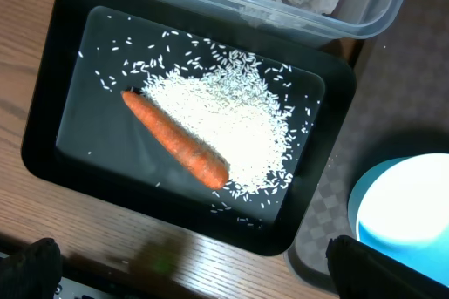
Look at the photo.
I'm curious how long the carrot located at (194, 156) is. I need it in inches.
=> approx. 5.2 in
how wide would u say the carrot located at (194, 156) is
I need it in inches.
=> approx. 1.0 in
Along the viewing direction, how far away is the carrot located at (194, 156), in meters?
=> approx. 0.266 m
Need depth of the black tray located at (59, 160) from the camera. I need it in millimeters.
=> approx. 304 mm
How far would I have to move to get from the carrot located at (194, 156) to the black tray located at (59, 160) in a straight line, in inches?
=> approx. 5.9 in
